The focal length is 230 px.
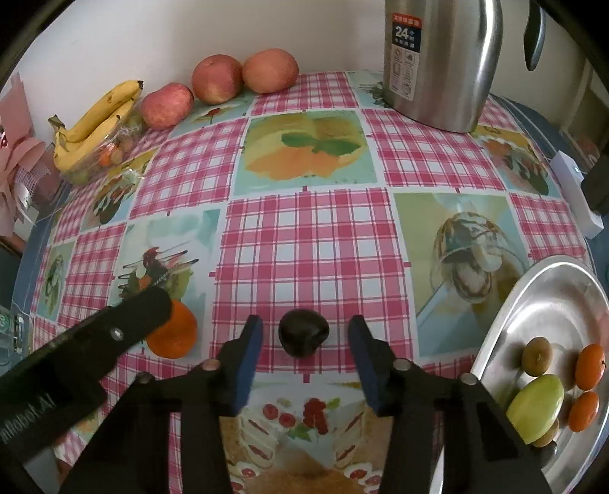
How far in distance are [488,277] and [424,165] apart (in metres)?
0.104

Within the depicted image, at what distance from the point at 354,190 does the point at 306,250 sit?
0.195 ft

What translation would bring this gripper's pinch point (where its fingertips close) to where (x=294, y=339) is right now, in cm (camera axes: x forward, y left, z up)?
(-1.8, 0.6, -0.2)

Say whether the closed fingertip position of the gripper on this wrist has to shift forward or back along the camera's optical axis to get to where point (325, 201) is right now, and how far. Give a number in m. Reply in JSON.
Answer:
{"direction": "forward", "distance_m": 0.034}

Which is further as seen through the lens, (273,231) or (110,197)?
(110,197)

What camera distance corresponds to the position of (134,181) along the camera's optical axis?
215mm

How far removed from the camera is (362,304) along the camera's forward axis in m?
0.132

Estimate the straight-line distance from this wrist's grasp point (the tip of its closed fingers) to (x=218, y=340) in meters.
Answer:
0.056

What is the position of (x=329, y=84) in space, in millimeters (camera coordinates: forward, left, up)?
(245, -34, 237)

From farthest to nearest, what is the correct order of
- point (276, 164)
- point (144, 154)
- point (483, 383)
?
point (144, 154)
point (276, 164)
point (483, 383)

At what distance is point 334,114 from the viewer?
207 mm

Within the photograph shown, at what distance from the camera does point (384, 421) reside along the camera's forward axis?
0.337ft

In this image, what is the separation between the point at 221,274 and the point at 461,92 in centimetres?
27.2

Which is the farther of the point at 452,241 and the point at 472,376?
the point at 452,241

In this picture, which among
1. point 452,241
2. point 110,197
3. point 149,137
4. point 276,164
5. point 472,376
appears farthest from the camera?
point 149,137

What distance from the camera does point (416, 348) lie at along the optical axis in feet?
0.383

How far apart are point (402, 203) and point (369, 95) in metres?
0.174

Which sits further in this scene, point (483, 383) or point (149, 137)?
point (149, 137)

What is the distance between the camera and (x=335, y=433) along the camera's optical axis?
10.4 cm

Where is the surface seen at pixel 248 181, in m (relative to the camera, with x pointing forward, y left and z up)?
(0.181, 0.045, 0.067)

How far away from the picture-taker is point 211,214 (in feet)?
0.570

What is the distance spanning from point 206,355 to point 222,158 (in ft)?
0.566

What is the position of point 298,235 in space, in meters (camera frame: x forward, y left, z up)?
(0.155, 0.003, 0.018)

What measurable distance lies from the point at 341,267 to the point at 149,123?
0.332 m

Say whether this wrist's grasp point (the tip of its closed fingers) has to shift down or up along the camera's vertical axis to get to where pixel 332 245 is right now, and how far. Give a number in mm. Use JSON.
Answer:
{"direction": "up", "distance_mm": 47}

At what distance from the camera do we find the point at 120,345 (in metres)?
0.066

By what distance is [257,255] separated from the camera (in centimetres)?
15.3
